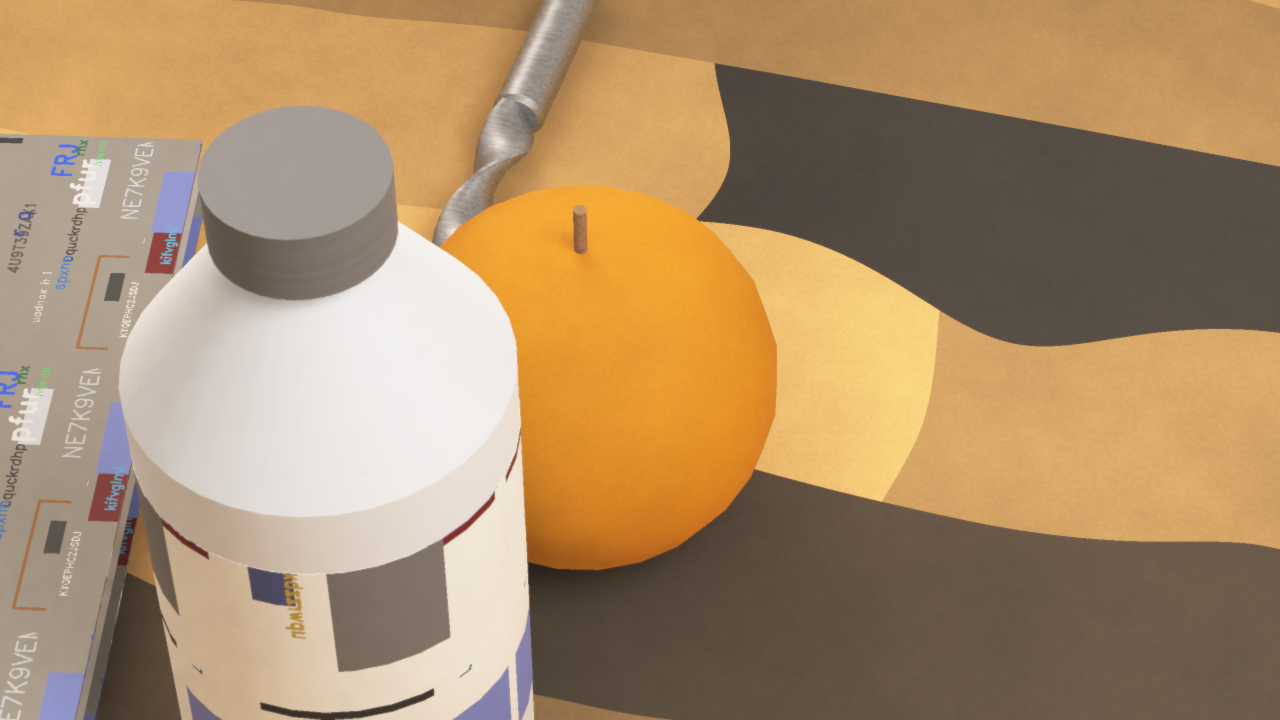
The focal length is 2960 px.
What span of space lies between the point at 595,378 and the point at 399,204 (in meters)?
0.133

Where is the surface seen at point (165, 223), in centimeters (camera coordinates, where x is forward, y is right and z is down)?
(63.0, -10.1, -2.9)

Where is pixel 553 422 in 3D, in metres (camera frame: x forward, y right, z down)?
(0.536, -0.016, 0.011)

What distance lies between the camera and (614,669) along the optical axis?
0.567 metres

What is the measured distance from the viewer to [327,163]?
17.91 inches

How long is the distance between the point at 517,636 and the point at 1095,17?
0.831ft

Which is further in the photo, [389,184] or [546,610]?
[546,610]

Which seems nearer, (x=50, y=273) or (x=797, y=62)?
(x=50, y=273)

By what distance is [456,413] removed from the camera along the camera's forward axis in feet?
1.543

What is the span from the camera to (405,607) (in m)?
0.485

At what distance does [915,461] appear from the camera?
603mm

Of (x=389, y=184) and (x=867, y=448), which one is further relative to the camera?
(x=867, y=448)

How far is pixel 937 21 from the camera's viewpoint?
0.696m

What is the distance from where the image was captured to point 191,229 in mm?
648

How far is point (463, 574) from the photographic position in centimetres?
49.0

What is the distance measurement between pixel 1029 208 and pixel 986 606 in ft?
0.371

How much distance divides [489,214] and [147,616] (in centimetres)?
10.4

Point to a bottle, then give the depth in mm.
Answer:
[329, 447], 461 mm
